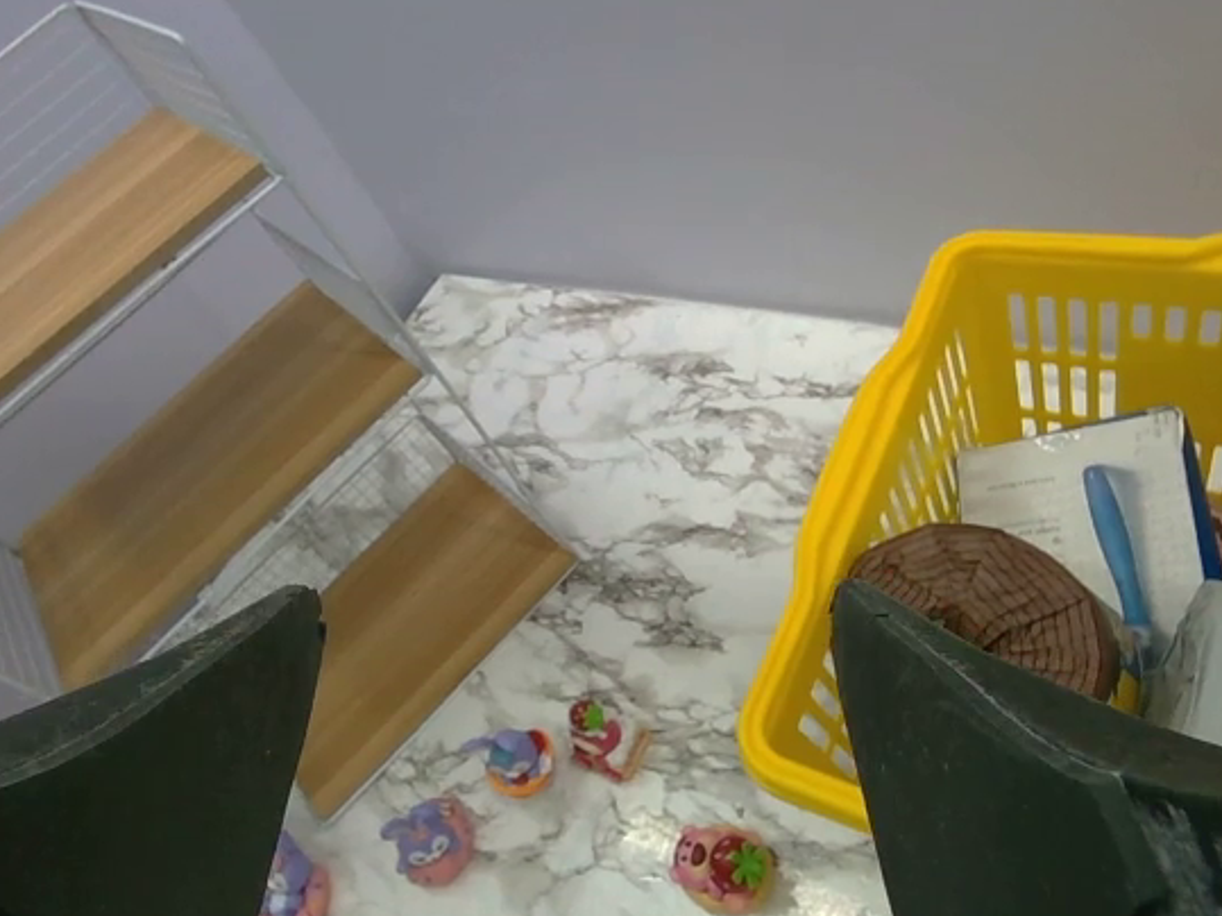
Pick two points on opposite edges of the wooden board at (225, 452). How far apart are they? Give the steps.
True size ≈ 28.5 cm
Edges: (46, 626), (357, 325)
Apparent size = √((357 - 46)² + (626 - 325)²) = 433 px
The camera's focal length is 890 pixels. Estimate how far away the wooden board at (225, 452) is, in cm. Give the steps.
Distance = focal length × true size / apparent size = 890 × 28.5 / 433 = 58.6 cm
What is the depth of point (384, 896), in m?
0.655
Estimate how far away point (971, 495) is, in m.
0.486
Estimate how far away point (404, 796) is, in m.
0.696
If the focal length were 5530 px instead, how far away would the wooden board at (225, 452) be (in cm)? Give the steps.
Distance = focal length × true size / apparent size = 5530 × 28.5 / 433 = 364.0 cm
